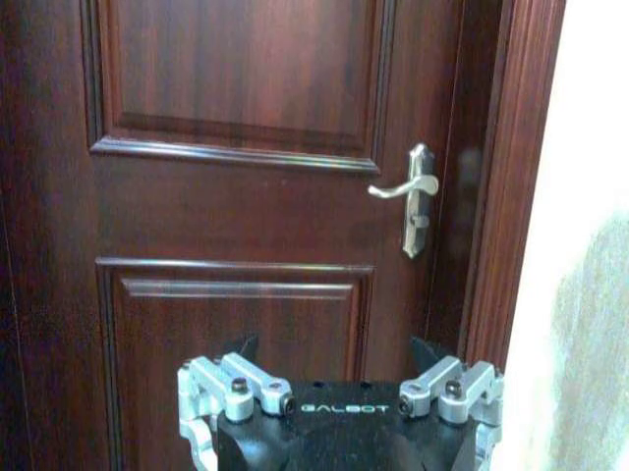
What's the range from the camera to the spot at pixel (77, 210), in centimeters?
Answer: 49.8 centimeters
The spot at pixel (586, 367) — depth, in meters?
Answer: 0.585 meters
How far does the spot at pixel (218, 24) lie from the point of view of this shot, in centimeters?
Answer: 48.4 centimeters
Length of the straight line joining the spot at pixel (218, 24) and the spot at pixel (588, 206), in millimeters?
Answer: 632 millimeters
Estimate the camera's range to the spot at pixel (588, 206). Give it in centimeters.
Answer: 52.7 centimeters
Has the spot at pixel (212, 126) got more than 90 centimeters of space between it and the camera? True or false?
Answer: false
